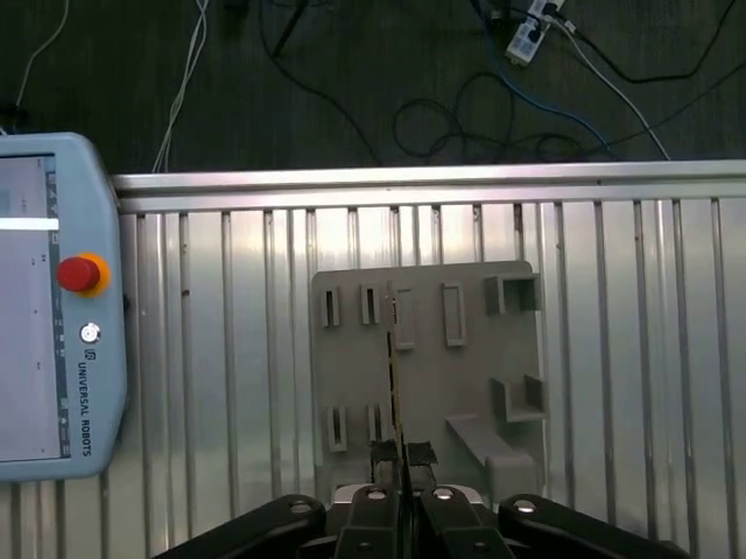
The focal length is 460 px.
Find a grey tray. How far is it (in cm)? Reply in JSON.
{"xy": [437, 386], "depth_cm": 42.8}
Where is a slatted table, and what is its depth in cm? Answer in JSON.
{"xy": [653, 351], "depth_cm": 44.4}
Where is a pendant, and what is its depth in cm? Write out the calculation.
Pixel: (58, 351)
Opposite edges: (63, 133), (63, 478)
Size in the image = 478 - 133 = 345 px
Actual size ≈ 29.2 cm
Distance from the camera = focal length · actual size / size in the image = 460 · 29.2 / 345 = 38.9 cm
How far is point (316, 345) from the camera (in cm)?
42.6
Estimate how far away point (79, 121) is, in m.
1.27
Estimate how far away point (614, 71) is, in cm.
132.9
